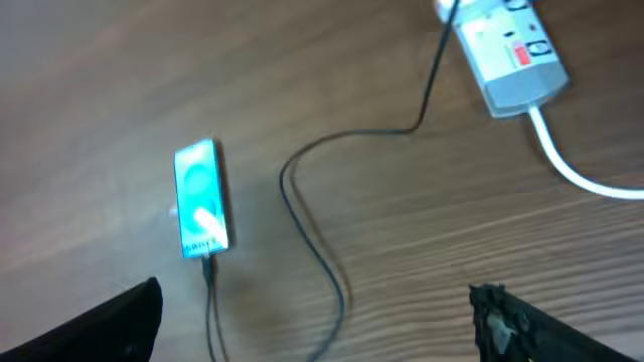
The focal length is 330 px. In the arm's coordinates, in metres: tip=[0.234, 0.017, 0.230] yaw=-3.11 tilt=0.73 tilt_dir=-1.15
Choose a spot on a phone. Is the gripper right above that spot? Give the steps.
Phone: pixel (199, 180)
Where the gripper would land: (401, 271)
Gap right in the image: about -0.246 m
Gap up in the image: about 0.109 m
Image right, in the arm's axes = (cos(yaw), sin(yaw)) = (cos(-3.11), sin(-3.11)) = (-1.000, -0.032)
Image up, in the arm's axes = (-sin(yaw), cos(yaw)) = (0.032, -1.000)
Move = gap right * image right + gap up * image up = -0.246 * (-1.000, -0.032) + 0.109 * (0.032, -1.000) = (0.249, -0.101) m
Goal = tip + move = (0.234, 0.017) + (0.249, -0.101) = (0.483, -0.084) m
Distance to move = sqrt(0.249^2 + (-0.101)^2) = 0.269 m
Lined up (within 0.02 m)? 0.269 >= 0.02, so no
